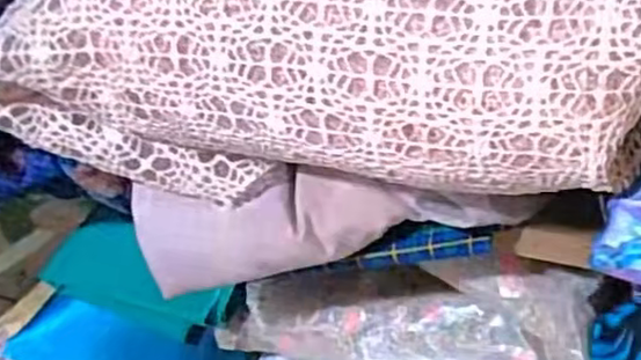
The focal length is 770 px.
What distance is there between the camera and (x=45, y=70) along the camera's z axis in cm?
35.7

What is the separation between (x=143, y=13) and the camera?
33.1 centimetres

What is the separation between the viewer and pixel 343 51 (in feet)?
0.97

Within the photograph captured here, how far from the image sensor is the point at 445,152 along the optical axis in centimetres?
29.7

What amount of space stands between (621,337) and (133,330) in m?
0.32

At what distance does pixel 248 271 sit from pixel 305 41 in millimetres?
143

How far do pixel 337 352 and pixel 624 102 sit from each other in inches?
10.35

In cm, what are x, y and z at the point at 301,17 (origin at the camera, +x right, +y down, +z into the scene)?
(-0.7, -6.3, 30.3)

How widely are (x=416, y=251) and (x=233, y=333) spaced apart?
0.18m

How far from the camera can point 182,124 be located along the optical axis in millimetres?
358

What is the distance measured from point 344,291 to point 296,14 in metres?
0.21

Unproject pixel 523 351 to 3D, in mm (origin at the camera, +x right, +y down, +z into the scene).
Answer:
(107, 91, 401)

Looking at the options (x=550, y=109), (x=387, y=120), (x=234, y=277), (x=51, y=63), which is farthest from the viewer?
(x=234, y=277)

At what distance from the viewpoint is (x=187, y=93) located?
1.113 feet

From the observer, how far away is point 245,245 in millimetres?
396

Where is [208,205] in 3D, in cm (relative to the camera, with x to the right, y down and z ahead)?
(-5.4, 1.2, 39.5)

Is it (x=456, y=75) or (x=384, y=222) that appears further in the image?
(x=384, y=222)

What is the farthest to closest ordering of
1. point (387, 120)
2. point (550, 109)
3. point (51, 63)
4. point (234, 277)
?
point (234, 277) → point (51, 63) → point (387, 120) → point (550, 109)

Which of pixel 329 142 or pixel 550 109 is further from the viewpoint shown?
pixel 329 142

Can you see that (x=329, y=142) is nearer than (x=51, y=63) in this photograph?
Yes

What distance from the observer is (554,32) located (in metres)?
0.26

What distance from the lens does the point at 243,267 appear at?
0.40 meters

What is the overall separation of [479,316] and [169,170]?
7.13 inches
